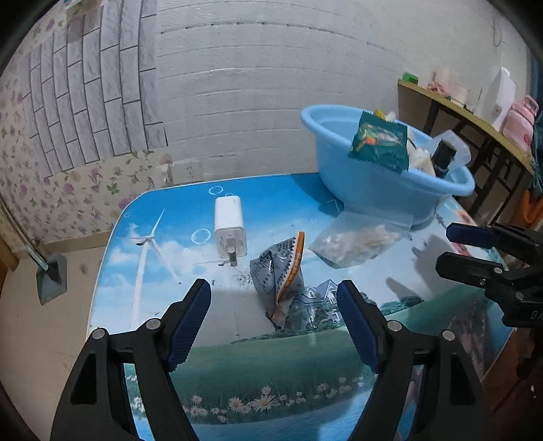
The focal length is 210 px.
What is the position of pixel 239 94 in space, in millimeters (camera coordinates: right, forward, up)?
(-103, 552, 414)

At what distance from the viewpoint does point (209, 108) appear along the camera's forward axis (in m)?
0.559

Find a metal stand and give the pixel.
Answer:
(51, 275)

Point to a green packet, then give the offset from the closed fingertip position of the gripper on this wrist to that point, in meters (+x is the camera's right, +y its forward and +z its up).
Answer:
[380,142], offset (0.089, 0.015, 0.104)

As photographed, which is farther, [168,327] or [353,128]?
[353,128]

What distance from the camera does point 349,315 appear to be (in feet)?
0.291

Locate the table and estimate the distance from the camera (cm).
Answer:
(238, 356), 12.7 cm

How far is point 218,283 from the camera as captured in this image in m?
0.169

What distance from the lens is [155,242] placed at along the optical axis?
7.77 inches

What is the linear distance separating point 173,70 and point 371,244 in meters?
0.663

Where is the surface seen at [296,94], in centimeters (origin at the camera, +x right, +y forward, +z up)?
(7.8, 58.8, 44.3)

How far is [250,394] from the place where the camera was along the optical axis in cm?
10.7

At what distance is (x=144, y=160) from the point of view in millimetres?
613

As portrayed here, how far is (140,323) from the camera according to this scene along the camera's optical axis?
0.134m

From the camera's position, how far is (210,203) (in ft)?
0.805

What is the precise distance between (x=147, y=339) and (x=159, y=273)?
129 mm

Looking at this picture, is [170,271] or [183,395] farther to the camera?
[170,271]

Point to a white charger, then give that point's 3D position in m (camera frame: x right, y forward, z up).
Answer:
(228, 227), at (-0.035, 0.164, 0.000)

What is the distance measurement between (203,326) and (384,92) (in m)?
0.924

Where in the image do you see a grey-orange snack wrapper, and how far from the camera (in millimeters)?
(282, 282), 140 millimeters

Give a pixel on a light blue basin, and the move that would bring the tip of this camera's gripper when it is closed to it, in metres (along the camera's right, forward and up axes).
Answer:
[373, 190], offset (0.100, 0.056, 0.071)

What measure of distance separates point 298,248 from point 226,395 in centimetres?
11.8
